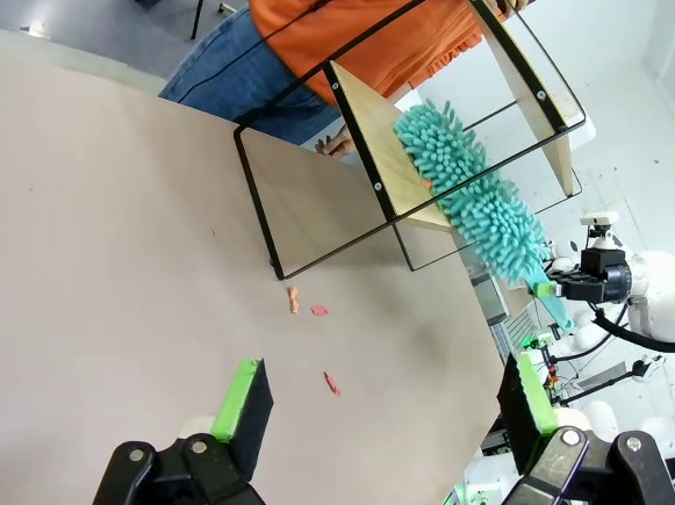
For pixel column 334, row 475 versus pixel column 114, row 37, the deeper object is pixel column 114, row 37.
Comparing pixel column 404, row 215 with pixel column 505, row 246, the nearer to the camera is pixel column 404, row 215.
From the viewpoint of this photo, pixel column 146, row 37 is 57.5 inches away.
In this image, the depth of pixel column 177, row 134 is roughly 17.1 inches.
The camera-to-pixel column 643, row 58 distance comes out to 125.1 inches.
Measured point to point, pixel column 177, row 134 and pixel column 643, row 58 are 184.8 inches apart.
